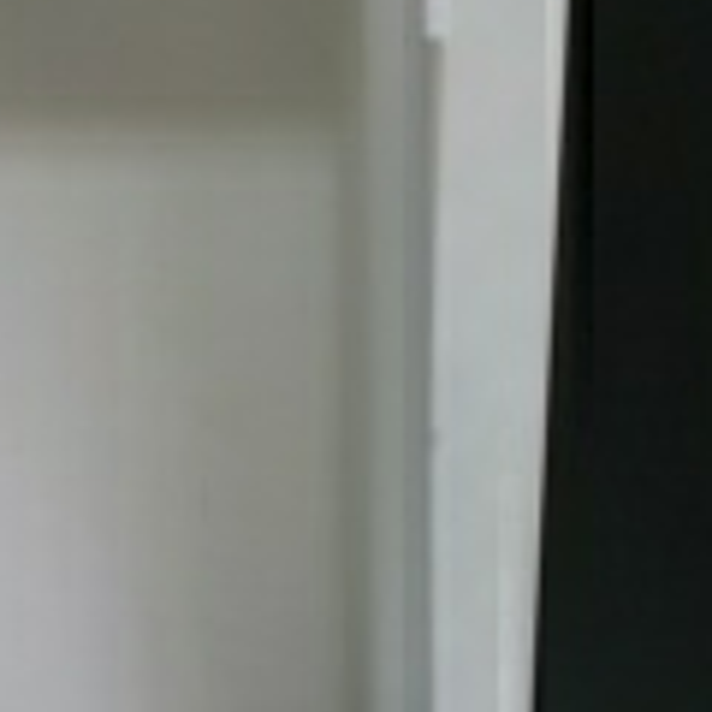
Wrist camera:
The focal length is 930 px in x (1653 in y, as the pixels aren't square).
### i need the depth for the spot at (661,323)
7.5 inches.

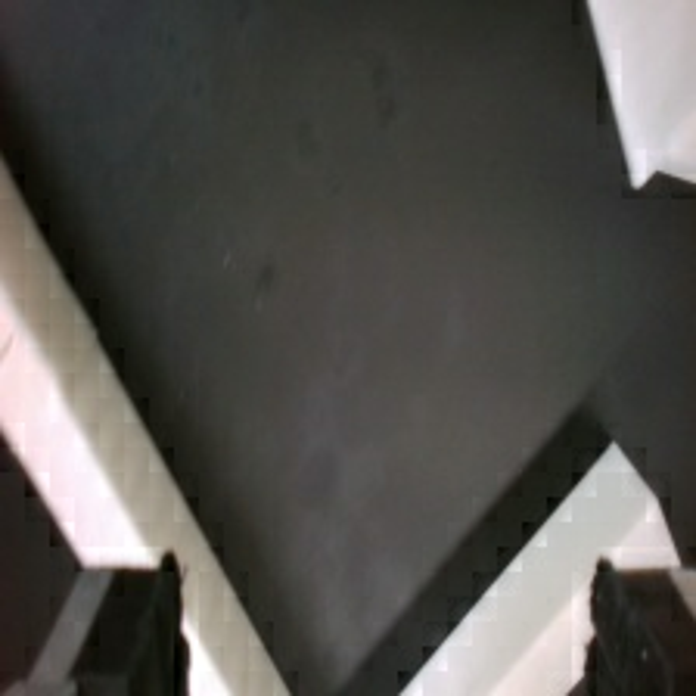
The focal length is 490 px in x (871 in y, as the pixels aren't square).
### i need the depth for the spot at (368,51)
7.1 inches.

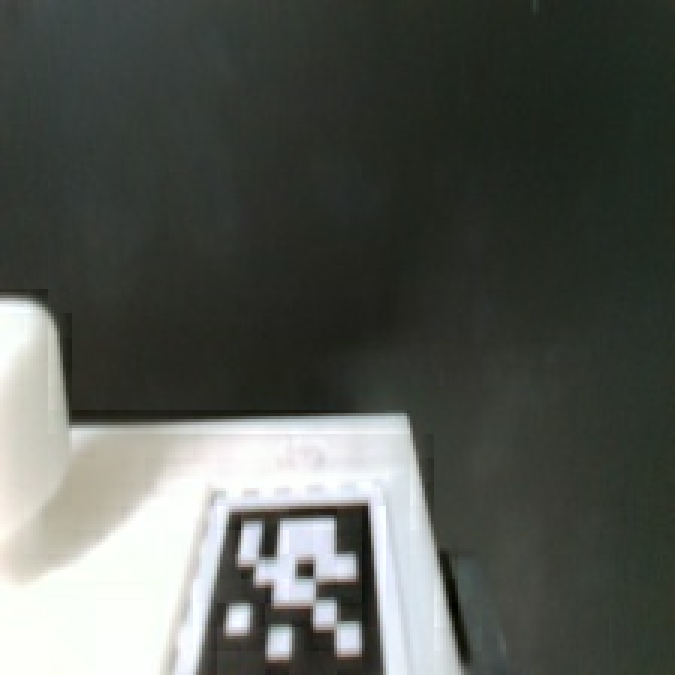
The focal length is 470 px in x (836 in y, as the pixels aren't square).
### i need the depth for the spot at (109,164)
4.1 inches.

